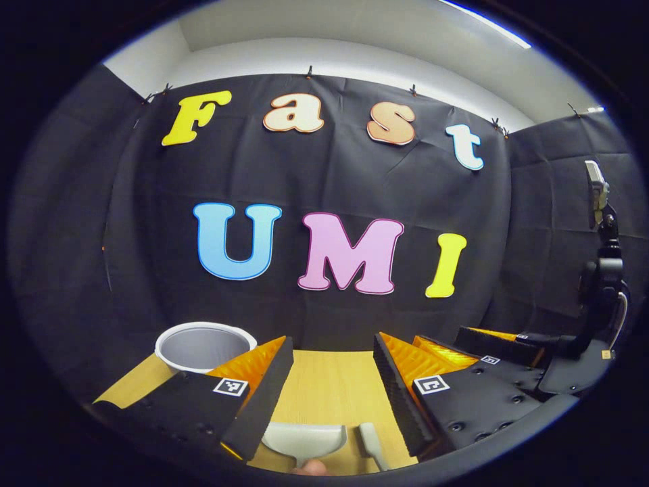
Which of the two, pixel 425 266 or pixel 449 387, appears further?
pixel 425 266

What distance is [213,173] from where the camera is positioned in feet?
1.402

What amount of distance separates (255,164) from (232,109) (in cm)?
20.8

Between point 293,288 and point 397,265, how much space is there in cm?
24.6

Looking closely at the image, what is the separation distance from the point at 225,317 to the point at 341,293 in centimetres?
29.8

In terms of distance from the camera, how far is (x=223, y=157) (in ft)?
1.396

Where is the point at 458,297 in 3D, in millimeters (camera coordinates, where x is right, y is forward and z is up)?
(364, 489, -166)

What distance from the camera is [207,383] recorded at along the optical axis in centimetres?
6.2

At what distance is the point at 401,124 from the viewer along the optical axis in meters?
0.443

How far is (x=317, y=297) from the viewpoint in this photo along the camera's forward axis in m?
0.483

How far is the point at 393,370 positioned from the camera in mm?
84

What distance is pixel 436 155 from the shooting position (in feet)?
1.491

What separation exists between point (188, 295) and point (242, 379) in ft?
1.640

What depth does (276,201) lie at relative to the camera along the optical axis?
1.474 feet

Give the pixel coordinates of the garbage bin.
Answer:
[204,347]

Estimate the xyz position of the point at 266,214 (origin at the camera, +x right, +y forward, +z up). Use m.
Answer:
(-0.124, 0.449, 0.070)

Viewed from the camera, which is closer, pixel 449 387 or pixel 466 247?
pixel 449 387

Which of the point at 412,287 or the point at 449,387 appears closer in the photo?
the point at 449,387
